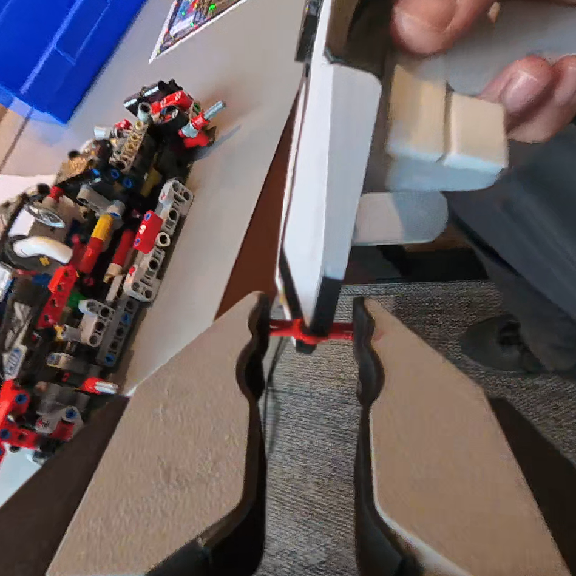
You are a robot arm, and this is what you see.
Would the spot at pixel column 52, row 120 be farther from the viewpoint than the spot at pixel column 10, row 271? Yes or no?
yes
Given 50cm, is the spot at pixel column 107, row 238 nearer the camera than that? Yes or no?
yes
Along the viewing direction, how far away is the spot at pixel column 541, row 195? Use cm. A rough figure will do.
28cm
